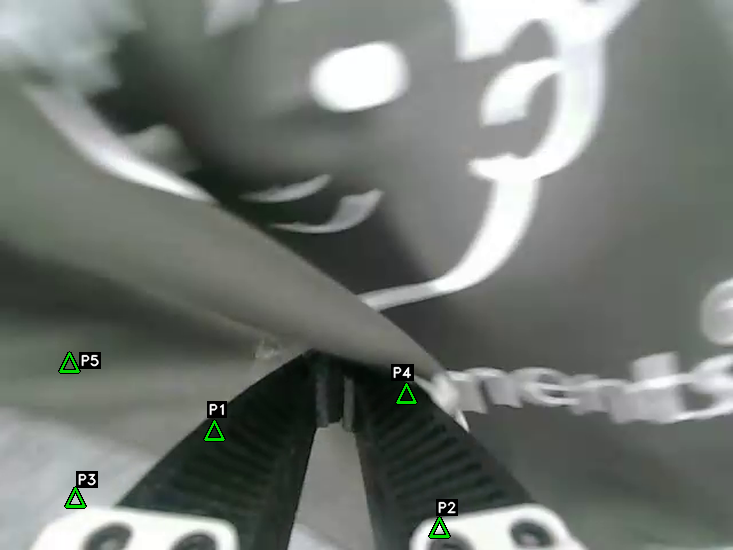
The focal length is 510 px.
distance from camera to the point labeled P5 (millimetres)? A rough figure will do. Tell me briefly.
The depth is 130 millimetres.
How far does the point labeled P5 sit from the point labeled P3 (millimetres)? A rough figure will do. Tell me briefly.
Around 42 millimetres, point to point.
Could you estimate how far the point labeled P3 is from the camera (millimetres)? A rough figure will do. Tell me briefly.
That's 143 millimetres.
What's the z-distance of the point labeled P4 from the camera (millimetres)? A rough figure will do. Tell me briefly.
Roughly 112 millimetres from the viewpoint.
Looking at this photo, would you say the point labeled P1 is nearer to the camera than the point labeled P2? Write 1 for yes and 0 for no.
0
